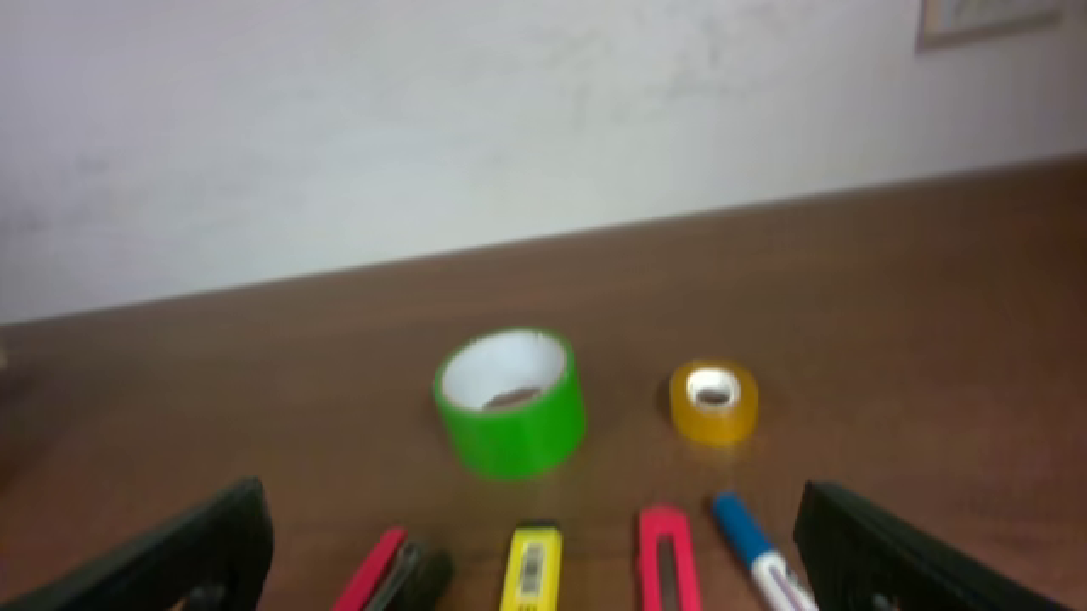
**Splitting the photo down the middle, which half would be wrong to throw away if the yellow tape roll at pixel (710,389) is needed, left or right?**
right

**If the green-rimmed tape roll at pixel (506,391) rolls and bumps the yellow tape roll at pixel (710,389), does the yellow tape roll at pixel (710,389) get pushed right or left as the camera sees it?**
right

